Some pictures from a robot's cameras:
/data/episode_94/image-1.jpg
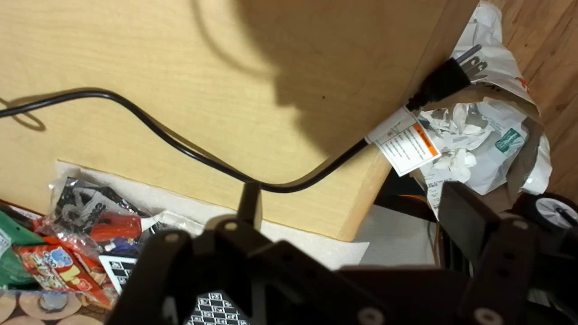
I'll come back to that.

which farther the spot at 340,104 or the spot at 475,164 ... the spot at 475,164
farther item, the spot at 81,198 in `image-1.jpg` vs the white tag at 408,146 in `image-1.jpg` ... the spot at 81,198 in `image-1.jpg`
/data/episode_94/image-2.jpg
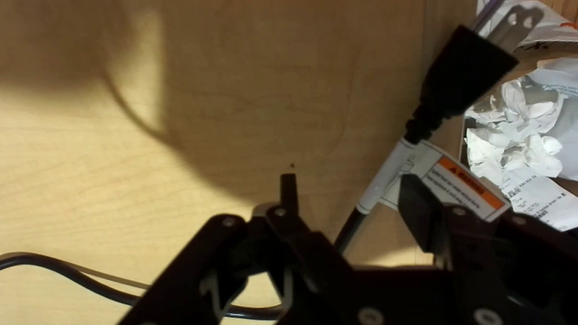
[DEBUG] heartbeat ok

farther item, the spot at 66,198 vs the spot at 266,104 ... the spot at 66,198
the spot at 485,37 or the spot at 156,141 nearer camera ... the spot at 485,37
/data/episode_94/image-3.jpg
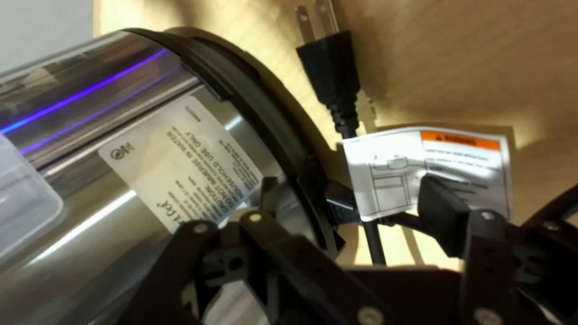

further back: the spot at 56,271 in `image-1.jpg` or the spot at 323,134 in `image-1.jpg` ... the spot at 56,271 in `image-1.jpg`
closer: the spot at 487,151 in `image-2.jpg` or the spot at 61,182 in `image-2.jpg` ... the spot at 61,182 in `image-2.jpg`
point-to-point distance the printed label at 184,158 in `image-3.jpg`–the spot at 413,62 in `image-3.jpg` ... 0.116 meters
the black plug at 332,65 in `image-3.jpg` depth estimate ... 0.159 meters
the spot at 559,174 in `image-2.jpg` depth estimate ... 0.519 meters
